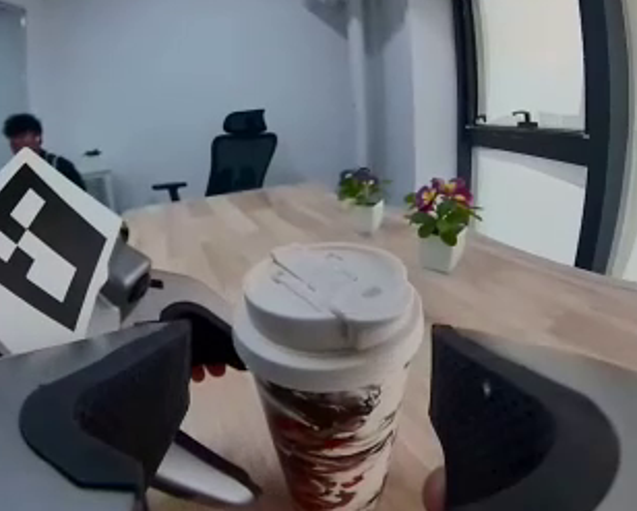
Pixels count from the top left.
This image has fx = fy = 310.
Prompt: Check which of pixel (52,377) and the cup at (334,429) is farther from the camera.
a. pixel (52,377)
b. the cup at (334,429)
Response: b. the cup at (334,429)

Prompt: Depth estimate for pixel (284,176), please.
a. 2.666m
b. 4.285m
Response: a. 2.666m

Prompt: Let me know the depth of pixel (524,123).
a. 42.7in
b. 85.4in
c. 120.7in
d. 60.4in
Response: a. 42.7in

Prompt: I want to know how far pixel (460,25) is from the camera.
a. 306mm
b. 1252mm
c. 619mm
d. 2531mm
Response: b. 1252mm

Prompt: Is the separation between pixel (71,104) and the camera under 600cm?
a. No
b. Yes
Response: b. Yes

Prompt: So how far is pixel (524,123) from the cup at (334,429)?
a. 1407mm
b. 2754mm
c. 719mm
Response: a. 1407mm

